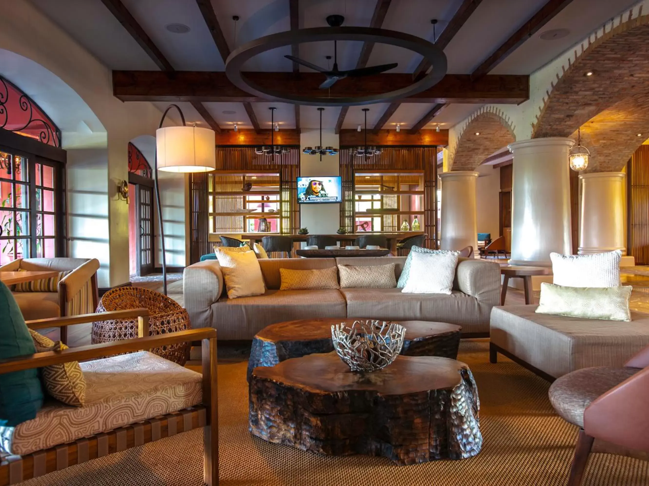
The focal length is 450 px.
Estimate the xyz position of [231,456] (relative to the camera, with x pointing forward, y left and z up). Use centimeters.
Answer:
(200, 41, -94)

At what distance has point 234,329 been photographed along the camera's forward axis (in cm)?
360

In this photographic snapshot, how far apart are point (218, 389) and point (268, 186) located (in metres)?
8.62

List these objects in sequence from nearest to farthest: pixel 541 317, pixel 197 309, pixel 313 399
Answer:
pixel 313 399
pixel 541 317
pixel 197 309

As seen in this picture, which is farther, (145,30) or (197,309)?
(145,30)

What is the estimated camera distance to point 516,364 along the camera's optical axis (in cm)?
329

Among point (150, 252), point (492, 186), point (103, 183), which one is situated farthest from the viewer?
point (492, 186)

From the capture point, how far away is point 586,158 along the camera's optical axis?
8410 mm

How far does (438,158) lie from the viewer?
47.0 ft

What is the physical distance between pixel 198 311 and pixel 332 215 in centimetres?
736

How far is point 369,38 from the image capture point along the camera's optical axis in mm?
3709

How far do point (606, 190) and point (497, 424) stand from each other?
10.1 metres

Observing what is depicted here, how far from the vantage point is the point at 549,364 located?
2.57m

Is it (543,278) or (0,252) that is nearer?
(0,252)

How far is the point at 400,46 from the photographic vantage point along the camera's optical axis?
14.0 feet

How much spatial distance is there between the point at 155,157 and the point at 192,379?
9.26 ft

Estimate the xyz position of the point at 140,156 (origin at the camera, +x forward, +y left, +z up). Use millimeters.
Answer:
(9038, 3678, 1732)

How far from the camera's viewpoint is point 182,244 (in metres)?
10.6

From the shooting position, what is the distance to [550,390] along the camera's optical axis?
71.4 inches

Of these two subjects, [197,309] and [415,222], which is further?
[415,222]

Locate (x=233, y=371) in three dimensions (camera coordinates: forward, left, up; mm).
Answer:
(3221, 647, -914)

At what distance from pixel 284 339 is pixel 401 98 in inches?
160

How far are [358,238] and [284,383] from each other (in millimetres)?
6681
